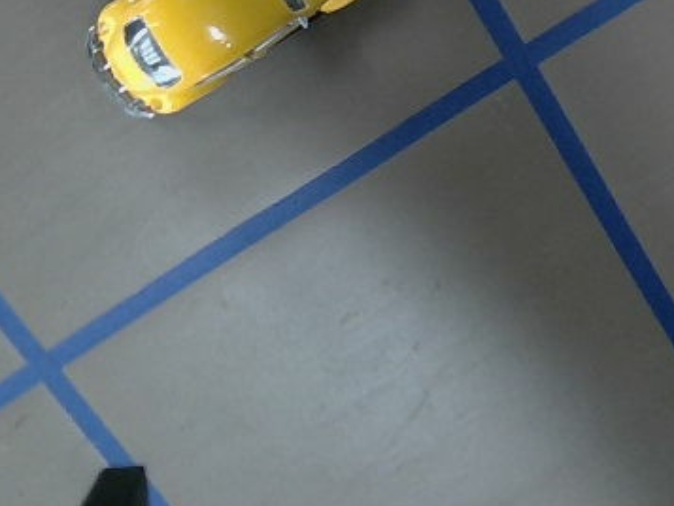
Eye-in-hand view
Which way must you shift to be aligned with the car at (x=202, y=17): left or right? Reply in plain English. Compared with the jaws, the car at (x=202, y=17) is off to the left.
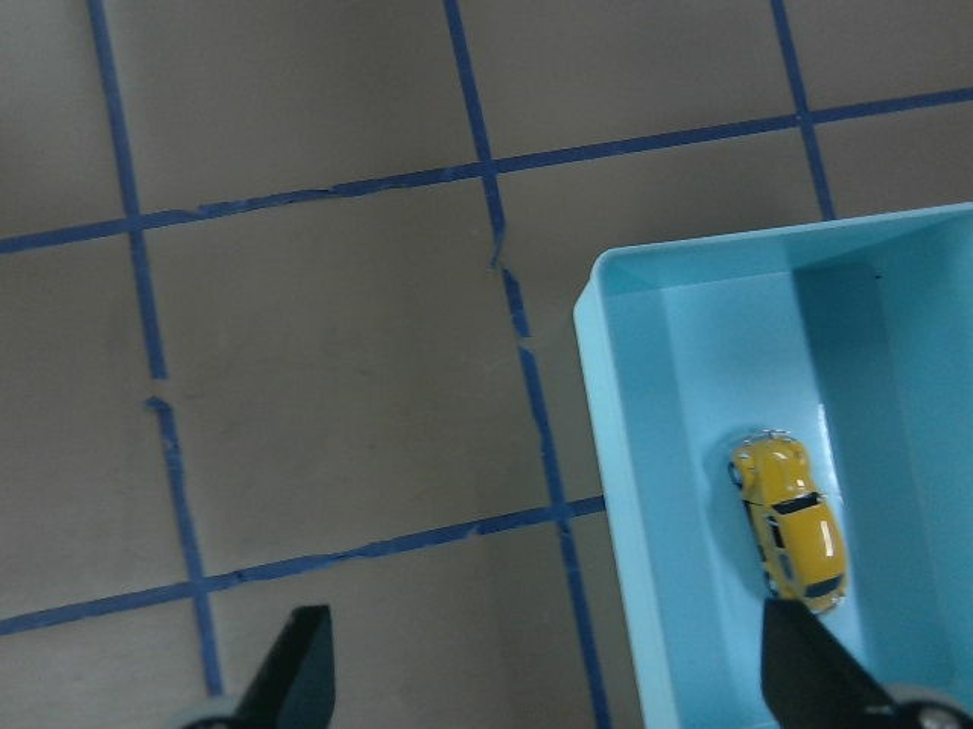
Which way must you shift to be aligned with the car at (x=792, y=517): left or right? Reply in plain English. Compared with the jaws, the car at (x=792, y=517) is off to the right.
